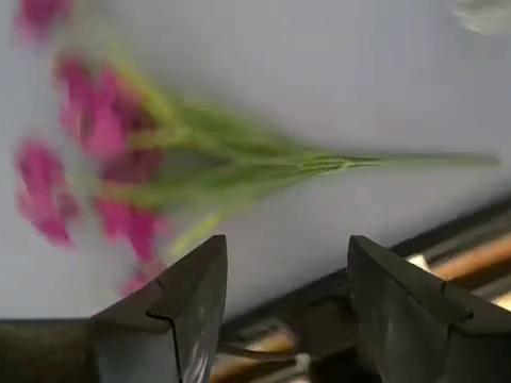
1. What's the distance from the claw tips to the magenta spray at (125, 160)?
Approx. 152 millimetres
